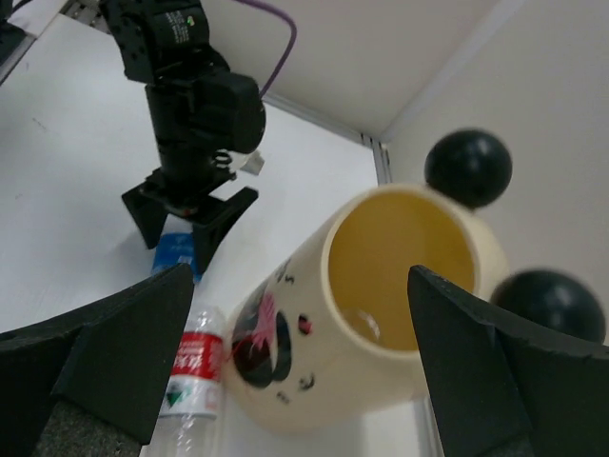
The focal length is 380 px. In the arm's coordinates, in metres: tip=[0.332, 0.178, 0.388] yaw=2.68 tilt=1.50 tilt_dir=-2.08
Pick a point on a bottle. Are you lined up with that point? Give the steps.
Bottle: pixel (185, 432)
Where the gripper would land if lowered straight down: (131, 408)
Error right in the image ≈ 0.049 m
Error up in the image ≈ -0.026 m
Image right, in the arm's axes = (cos(yaw), sin(yaw)) = (cos(2.68), sin(2.68)) = (-0.895, 0.445)
Image up, in the arm's axes = (-sin(yaw), cos(yaw)) = (-0.445, -0.895)
Move = error right × image right + error up × image up = 0.049 × (-0.895, 0.445) + (-0.026) × (-0.445, -0.895) = (-0.032, 0.045) m
Target = tip + move = (0.332, 0.178) + (-0.032, 0.045) = (0.300, 0.223) m
Distance to move = √((-0.032)² + 0.045²) = 0.055 m
Lined up (within 0.02 m)? 0.055 ≥ 0.02, so no
